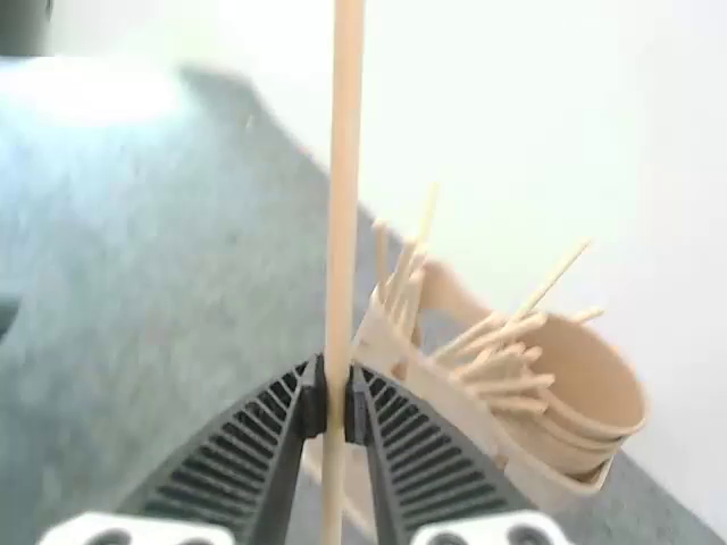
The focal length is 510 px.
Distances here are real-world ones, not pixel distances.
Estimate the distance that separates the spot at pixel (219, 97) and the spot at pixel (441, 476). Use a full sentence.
The Euclidean distance from the spot at pixel (219, 97) to the spot at pixel (441, 476) measures 60.3 cm.
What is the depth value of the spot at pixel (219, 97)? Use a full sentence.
The scene depth at the spot at pixel (219, 97) is 60.6 cm.
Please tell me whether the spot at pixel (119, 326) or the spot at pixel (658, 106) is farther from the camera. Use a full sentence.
Of the spot at pixel (119, 326) and the spot at pixel (658, 106), the one with the larger depth is the spot at pixel (658, 106).
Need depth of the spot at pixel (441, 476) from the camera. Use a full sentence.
Measured from the camera, the spot at pixel (441, 476) is 8.9 cm away.
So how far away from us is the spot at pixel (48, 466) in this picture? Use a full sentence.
The distance from the camera to the spot at pixel (48, 466) comes out to 28.5 cm.
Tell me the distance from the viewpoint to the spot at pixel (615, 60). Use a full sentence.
From where the picture was taken, the spot at pixel (615, 60) is about 44.7 cm away.
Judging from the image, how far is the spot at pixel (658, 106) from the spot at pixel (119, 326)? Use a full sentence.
The distance from the spot at pixel (658, 106) to the spot at pixel (119, 326) is 46.1 cm.
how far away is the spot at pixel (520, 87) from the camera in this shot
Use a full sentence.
Looking through the camera, the spot at pixel (520, 87) is about 50.8 cm away.
